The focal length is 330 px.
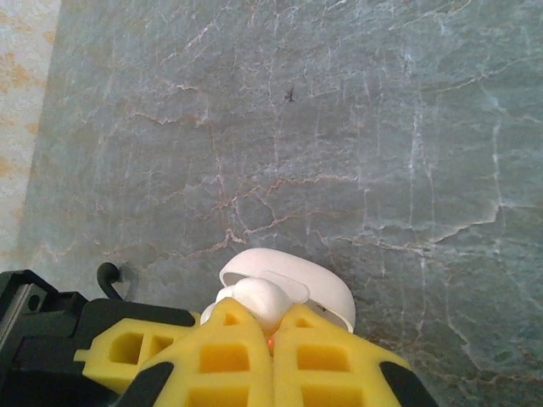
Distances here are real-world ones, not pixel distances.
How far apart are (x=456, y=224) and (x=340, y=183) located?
0.039m

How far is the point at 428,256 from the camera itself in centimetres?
9.4

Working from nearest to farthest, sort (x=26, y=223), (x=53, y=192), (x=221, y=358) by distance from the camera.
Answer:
(x=221, y=358) < (x=53, y=192) < (x=26, y=223)

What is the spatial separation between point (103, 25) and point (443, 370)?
0.370 meters

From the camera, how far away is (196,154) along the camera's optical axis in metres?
0.180

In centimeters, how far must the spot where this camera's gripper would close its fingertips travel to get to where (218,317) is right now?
2.0

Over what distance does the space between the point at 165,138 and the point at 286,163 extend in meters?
0.103

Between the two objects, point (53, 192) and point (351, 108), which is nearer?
point (351, 108)

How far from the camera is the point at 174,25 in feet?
0.696

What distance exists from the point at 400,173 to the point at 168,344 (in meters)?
0.099

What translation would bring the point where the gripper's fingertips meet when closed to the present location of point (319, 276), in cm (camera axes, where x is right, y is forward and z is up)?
(1.4, 1.2, 1.1)

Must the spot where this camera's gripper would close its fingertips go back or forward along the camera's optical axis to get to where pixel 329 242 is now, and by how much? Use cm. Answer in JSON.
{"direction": "forward", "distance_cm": 2.3}

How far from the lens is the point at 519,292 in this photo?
7.9cm

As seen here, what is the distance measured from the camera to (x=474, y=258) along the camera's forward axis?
8.6 cm

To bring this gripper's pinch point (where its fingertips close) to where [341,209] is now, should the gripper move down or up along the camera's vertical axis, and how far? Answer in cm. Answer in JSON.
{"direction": "up", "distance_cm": 3.2}

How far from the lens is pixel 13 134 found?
20.06 inches

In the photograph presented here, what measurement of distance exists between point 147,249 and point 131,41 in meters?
0.168

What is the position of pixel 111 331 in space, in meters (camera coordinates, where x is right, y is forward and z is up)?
(-0.057, 0.114, -0.045)

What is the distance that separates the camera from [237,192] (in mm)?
153

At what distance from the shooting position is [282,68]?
0.141 meters

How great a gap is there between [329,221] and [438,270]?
1.52 inches

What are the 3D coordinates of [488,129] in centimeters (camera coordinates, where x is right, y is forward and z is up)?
(5.6, 8.7, 1.9)

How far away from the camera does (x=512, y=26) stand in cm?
8.5

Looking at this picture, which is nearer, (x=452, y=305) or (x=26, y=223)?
(x=452, y=305)

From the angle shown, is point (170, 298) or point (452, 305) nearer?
point (452, 305)

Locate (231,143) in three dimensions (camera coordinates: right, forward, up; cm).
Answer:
(-2.1, 16.0, 2.7)

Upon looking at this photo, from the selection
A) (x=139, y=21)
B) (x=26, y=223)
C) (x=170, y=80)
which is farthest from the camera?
(x=26, y=223)
